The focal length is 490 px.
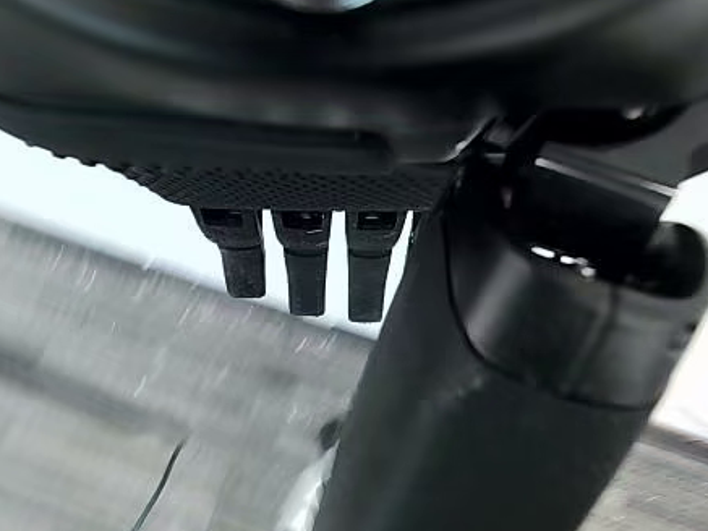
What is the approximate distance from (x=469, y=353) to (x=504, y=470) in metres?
0.019

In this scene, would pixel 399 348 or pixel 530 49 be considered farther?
pixel 399 348

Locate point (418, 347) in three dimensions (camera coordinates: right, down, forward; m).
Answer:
(0.009, 0.011, 0.068)

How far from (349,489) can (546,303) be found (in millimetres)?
47

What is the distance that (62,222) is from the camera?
2.082 feet

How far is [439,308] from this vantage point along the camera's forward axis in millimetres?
65

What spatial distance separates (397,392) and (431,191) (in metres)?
0.033

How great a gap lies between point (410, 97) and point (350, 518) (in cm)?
6.7

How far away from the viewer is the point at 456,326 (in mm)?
63

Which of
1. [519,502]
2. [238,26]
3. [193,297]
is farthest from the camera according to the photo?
[193,297]

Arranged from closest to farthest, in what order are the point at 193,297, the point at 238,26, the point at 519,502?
the point at 238,26 → the point at 519,502 → the point at 193,297

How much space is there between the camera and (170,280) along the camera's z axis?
2.019 feet

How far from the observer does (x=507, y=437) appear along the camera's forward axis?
6.5cm

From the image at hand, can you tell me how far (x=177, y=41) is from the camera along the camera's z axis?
0.048 metres

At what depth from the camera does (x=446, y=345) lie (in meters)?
0.064

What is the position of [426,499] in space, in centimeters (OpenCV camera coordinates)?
(1.1, 3.5, 7.2)

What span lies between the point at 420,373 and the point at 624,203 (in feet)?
0.108

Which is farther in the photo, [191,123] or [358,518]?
[358,518]

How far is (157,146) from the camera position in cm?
6.1

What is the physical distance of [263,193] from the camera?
0.087 meters

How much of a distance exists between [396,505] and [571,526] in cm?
2.6

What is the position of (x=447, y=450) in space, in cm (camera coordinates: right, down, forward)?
(1.3, 2.6, 6.8)
